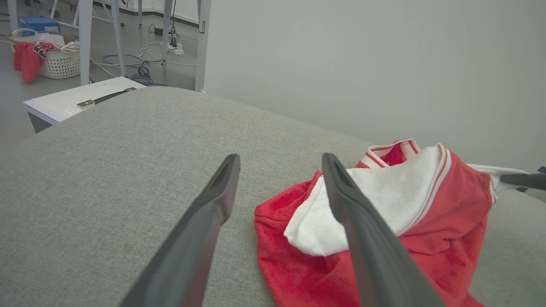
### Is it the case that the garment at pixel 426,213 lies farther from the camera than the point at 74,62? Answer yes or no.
no

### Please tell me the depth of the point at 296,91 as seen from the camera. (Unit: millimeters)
657mm or so.

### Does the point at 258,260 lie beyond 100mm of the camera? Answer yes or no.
yes

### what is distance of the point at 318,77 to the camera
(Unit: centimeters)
Looks like 62.1cm.

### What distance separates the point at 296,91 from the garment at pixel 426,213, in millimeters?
Roughly 528mm.

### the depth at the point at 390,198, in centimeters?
Maybe 19.9cm.

